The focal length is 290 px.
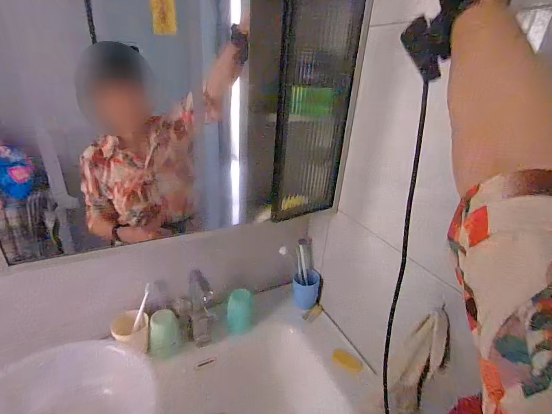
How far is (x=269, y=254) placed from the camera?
78.9cm

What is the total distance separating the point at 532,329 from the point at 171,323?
675 mm

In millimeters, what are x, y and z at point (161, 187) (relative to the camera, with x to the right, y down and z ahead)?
(-354, -61, 908)

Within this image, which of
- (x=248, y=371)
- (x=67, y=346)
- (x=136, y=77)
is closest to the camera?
(x=67, y=346)

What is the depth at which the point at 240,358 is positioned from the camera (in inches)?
28.50

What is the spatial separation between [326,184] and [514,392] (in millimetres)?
516

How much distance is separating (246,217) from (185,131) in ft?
1.40

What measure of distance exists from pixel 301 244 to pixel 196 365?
15.52 inches

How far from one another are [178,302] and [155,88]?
0.67m

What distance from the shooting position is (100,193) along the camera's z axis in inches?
34.76

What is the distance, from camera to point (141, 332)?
2.174ft

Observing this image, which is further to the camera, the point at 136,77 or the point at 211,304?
the point at 136,77

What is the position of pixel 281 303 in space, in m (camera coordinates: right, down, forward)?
(0.016, 0.263, 0.792)

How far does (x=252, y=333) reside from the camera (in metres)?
0.75

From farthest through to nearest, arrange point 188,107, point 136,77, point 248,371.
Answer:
1. point 136,77
2. point 188,107
3. point 248,371

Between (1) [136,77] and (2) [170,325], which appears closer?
(2) [170,325]

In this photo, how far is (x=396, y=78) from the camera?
48.5cm

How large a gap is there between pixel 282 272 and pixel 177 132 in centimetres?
52.9

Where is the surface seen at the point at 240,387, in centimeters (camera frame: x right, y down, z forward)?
(-8.4, 43.7, 70.6)

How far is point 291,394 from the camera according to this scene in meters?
0.71

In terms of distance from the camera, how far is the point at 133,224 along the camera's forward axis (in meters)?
0.91

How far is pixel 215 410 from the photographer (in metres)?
0.68

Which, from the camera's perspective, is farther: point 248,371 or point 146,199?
point 146,199
